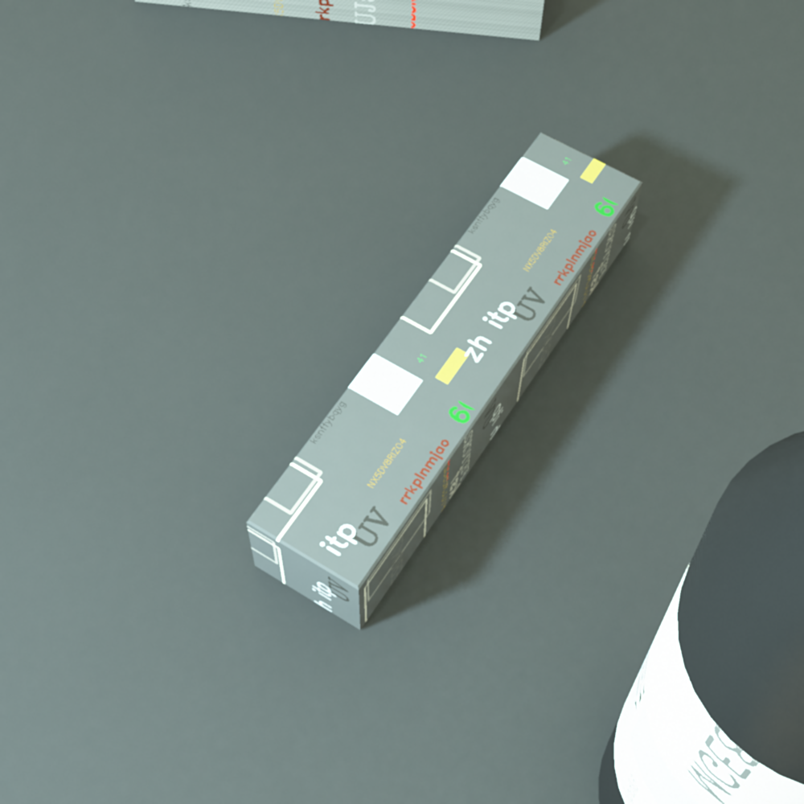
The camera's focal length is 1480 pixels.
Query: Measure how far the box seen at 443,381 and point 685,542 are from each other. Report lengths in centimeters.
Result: 10.5
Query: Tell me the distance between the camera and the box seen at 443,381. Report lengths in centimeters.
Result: 51.6
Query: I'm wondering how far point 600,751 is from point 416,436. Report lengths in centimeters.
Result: 12.1
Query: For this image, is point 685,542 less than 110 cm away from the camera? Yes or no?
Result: Yes.
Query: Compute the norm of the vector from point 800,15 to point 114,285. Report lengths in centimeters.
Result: 32.1
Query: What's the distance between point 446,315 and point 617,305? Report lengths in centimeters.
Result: 8.4
